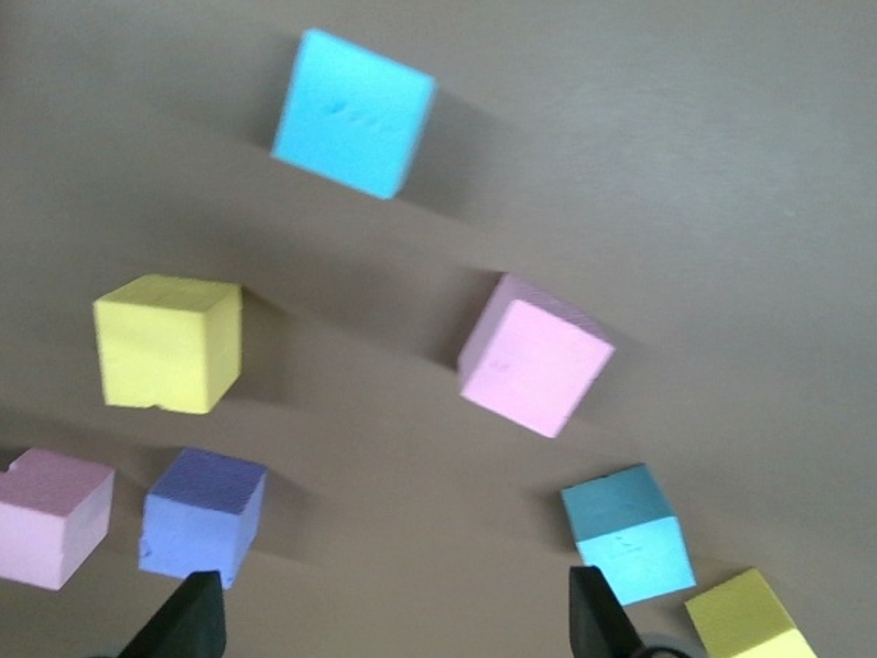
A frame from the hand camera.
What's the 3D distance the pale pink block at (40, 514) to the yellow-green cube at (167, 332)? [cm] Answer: 16 centimeters or so.
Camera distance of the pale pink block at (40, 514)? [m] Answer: The camera is 0.37 meters from the pale pink block at (40, 514).
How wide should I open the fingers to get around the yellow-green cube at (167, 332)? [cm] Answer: Something like 8 centimeters.
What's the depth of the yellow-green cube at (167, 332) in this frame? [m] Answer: Approximately 0.32 meters.
